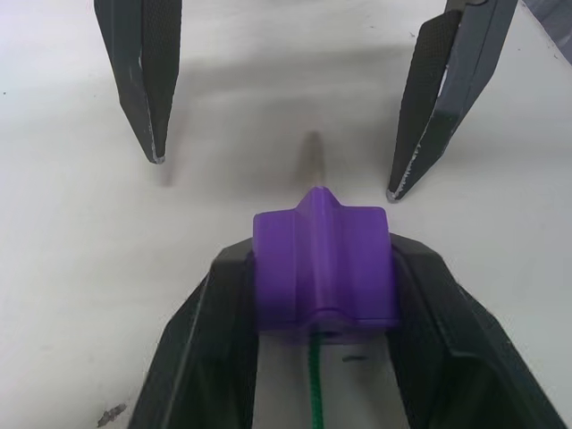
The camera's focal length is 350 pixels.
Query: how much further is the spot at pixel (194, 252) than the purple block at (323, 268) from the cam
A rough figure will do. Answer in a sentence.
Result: Relative to the camera, the spot at pixel (194, 252) is deeper than the purple block at (323, 268) by 4 cm.
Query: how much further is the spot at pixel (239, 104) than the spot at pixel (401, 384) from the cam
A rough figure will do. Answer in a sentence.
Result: Relative to the camera, the spot at pixel (239, 104) is deeper than the spot at pixel (401, 384) by 7 cm.
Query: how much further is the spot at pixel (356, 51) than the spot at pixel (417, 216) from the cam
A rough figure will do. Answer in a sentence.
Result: Relative to the camera, the spot at pixel (356, 51) is deeper than the spot at pixel (417, 216) by 4 cm.
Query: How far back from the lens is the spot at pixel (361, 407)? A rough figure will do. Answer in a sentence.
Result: In this image, the depth of the spot at pixel (361, 407) is roughly 8 cm.
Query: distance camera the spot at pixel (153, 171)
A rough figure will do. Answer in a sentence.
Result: Along the camera's viewing axis, the spot at pixel (153, 171) is 13 cm out.
